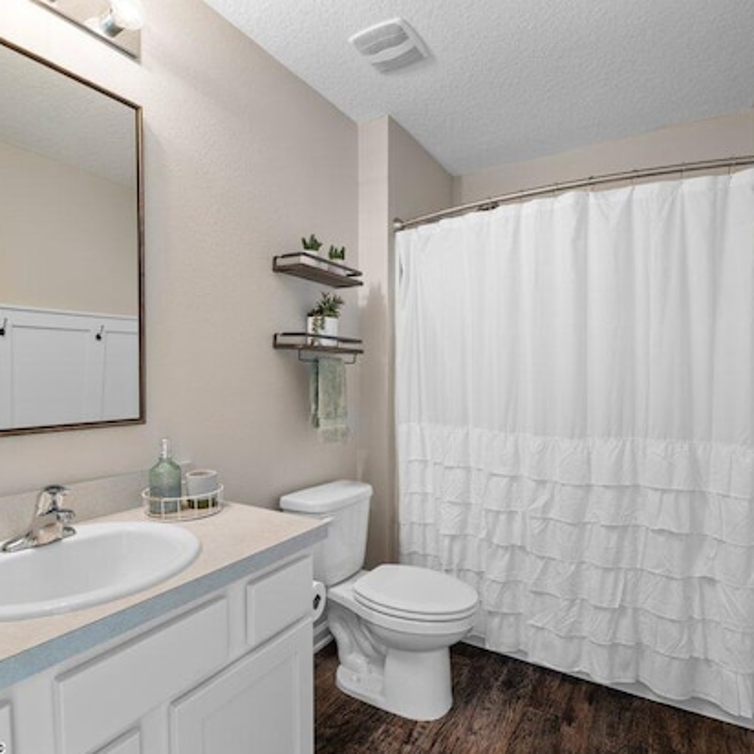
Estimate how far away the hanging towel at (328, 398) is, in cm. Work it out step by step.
Edges: (328, 357), (329, 441)
Real size ≈ 35.0 cm
Size in the image = sqrt((329 - 328)^2 + (441 - 357)^2) = 84 px
Focal length ≈ 510 px
Distance from the camera = focal length * real size / size in the image = 510 * 35.0 / 84 = 212.5 cm
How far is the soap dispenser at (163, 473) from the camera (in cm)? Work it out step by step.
Edges: (166, 439), (163, 515)
Real size ≈ 21.6 cm
Size in the image = sqrt((166 - 163)^2 + (515 - 439)^2) = 76 px
Distance from the camera = focal length * real size / size in the image = 510 * 21.6 / 76 = 144.9 cm
